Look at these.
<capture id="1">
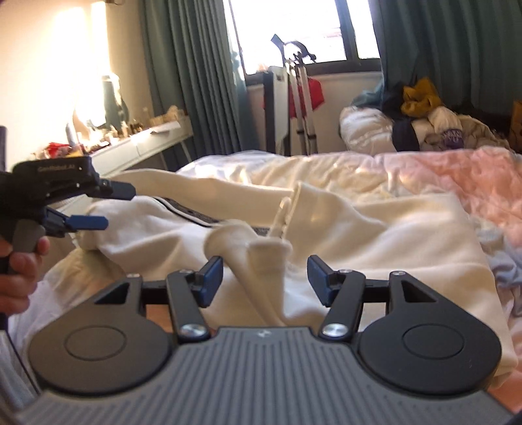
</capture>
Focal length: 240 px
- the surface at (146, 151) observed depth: 55.9 in
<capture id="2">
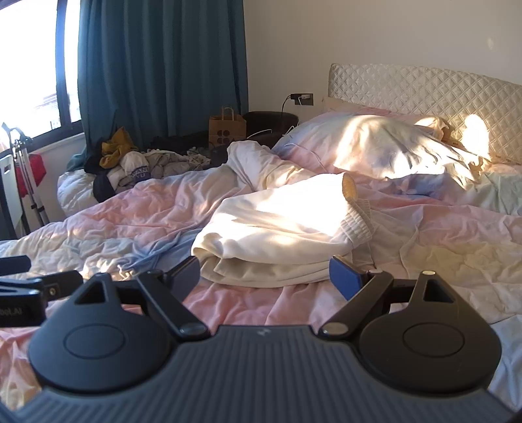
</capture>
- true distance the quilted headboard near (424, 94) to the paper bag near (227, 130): 55.0 in
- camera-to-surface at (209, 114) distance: 77.7 in
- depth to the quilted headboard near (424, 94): 36.0 in
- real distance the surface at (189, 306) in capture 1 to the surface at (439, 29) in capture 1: 71.1 in
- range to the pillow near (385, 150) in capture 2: 27.0 in
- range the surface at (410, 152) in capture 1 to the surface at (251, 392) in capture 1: 23.5 in
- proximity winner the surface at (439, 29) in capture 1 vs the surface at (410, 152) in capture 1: the surface at (410, 152) in capture 1
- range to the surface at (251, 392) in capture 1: 1.5 in
